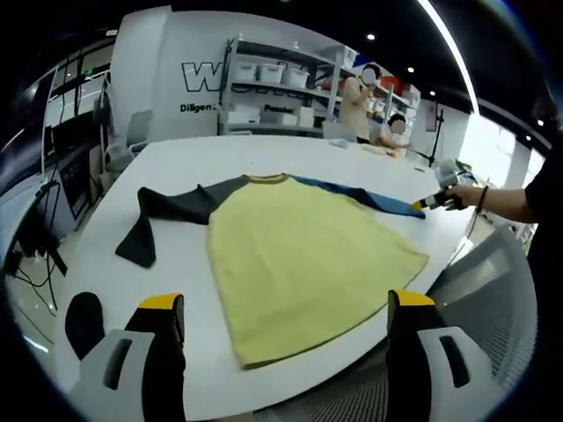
please estimate depth for the surface at (152, 305)
Answer:
Roughly 7.0 centimeters.
Less than 100 centimeters from the camera: is that where the white table @ (176, 158) is?
Answer:
Yes.
Does the surface at (259, 124) appear closer to the camera than the surface at (187, 304) in this picture?
Answer:
No.
Say whether the surface at (255, 180) is located less than 19 centimeters from the camera that shot this.
Answer:
No.
Between the surface at (410, 188) and the surface at (128, 230), what's closest to the camera?
Answer:
The surface at (128, 230).
Can you tell how far the surface at (437, 174) is from the camera?
Answer:
Roughly 38.5 centimeters.
What distance is there between the surface at (128, 230) and the surface at (410, 188)?
Answer:
Roughly 93.6 centimeters.
how far is the surface at (152, 305) from the white table @ (176, 158) in real life
Answer:
Roughly 68.3 centimeters.
